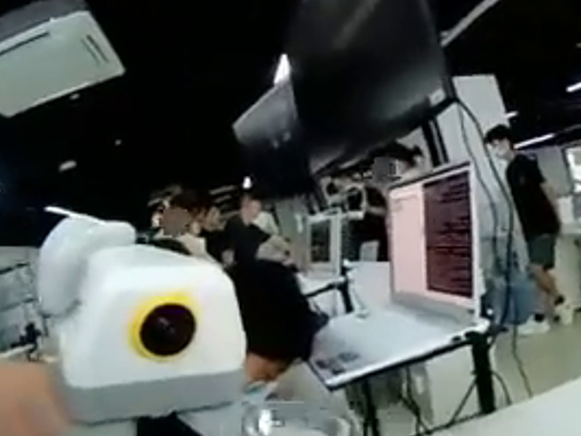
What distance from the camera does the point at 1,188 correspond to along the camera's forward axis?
13.950 feet

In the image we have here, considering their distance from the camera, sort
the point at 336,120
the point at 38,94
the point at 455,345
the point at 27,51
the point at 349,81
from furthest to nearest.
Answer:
the point at 38,94, the point at 27,51, the point at 336,120, the point at 349,81, the point at 455,345

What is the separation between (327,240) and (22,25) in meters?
2.002

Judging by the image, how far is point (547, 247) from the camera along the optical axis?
10.564ft

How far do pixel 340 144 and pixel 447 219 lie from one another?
0.248m

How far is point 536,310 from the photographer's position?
315.9 cm

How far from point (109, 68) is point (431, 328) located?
108.13 inches

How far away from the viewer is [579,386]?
1.902ft

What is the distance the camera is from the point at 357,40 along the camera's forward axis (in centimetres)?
67.2

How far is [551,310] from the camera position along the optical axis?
10.258 ft

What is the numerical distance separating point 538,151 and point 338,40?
197.30 inches

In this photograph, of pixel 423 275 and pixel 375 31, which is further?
pixel 423 275

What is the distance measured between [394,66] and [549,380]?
2.271 meters

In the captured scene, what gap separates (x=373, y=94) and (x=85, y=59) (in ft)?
8.029

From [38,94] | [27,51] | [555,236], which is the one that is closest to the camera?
[27,51]

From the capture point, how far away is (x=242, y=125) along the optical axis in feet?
6.133

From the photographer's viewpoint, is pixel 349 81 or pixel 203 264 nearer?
pixel 203 264

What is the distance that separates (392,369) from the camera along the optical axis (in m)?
0.580

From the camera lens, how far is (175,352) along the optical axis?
6.34 inches

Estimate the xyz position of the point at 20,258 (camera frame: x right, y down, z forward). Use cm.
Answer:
(-296.5, 29.2, 443.1)

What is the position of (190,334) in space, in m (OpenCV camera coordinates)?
(-0.037, 0.042, 0.162)

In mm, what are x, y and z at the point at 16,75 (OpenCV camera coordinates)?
(-1618, -966, 2340)

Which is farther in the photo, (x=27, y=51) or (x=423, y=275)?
(x=27, y=51)
